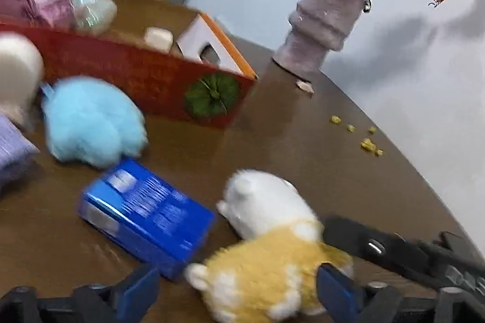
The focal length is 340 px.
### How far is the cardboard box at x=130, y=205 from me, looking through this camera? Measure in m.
Roughly 0.201 meters

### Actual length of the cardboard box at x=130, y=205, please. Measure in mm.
Roughly 76 millimeters

